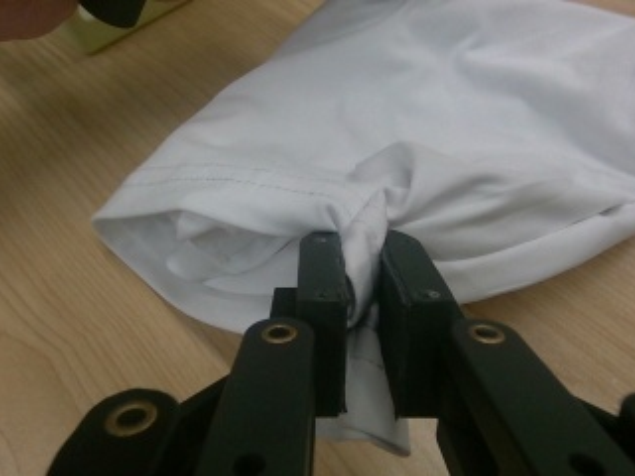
Input: How far does the camera sit from point x=524, y=332?
Output: 5.5 inches, roughly.
Input: Is the distance from the camera to point x=129, y=80 greater than the distance to point x=94, y=266?
Output: yep
Input: Give me the depth of point x=84, y=282.
Output: I'd estimate 6.4 inches.
Input: In terms of distance from the camera, does point x=505, y=407 exceed point x=98, y=252?
Output: nope
Input: Estimate depth: point x=491, y=177.
Output: Somewhere near 4.6 inches.
Input: Estimate, in the real 3D scene, the distance from point x=524, y=332 to point x=491, y=177.
Output: Just about 2.2 inches.
Input: If you measured straight from point x=94, y=266 to point x=129, y=80 with a ruler, what would you get?
Output: Roughly 4.4 inches in a straight line.
